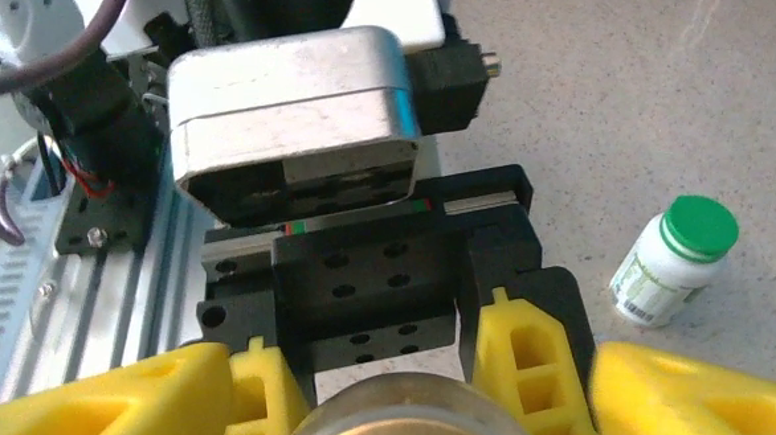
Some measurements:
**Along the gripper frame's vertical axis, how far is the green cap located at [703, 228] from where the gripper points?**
It's 9 centimeters down.

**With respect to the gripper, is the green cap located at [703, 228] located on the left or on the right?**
Pretty sure it's right.

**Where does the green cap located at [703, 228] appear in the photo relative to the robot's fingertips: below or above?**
The green cap located at [703, 228] appears above the robot's fingertips in the photo.

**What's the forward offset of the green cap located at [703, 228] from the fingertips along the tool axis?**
Roughly 19 centimeters ahead of the tips.

